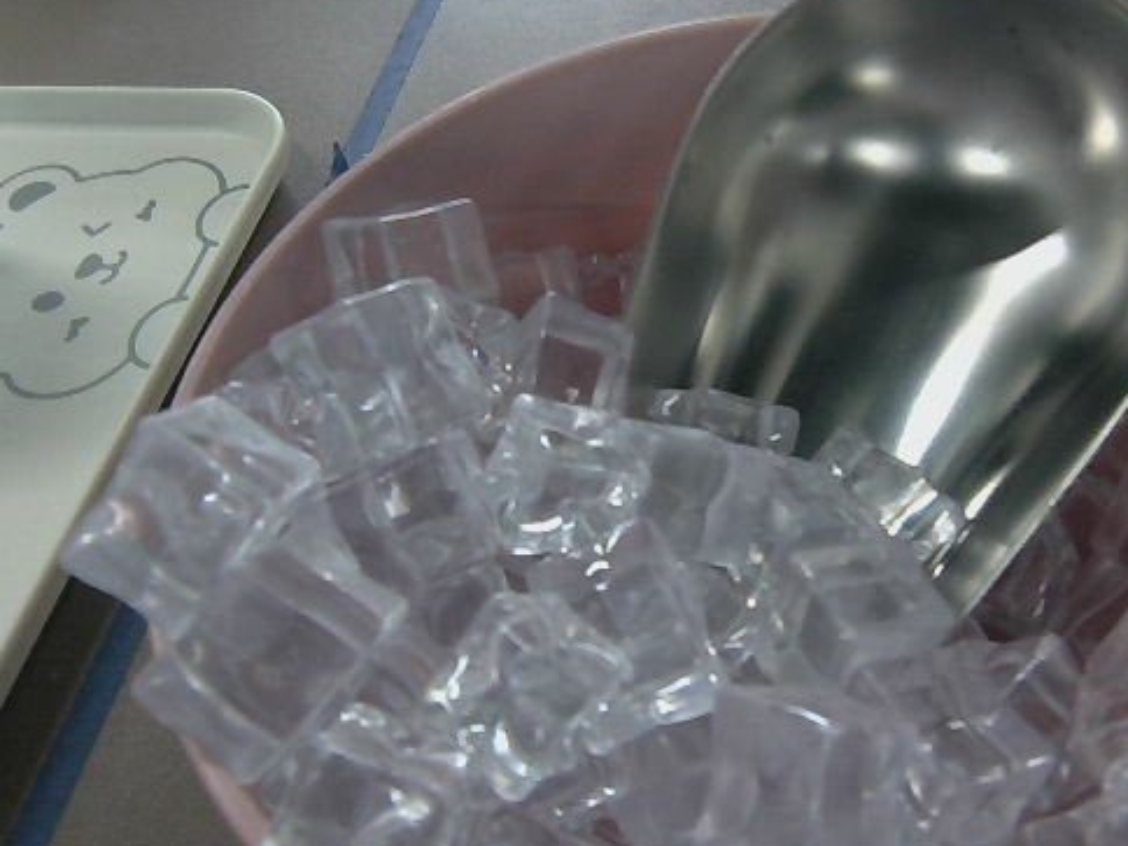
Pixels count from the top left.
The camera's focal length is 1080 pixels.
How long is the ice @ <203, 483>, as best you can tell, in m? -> Maybe 0.034 m.
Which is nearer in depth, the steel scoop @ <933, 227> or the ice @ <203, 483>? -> The ice, I think.
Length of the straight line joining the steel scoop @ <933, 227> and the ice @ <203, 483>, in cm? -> My estimate is 13.6 cm.
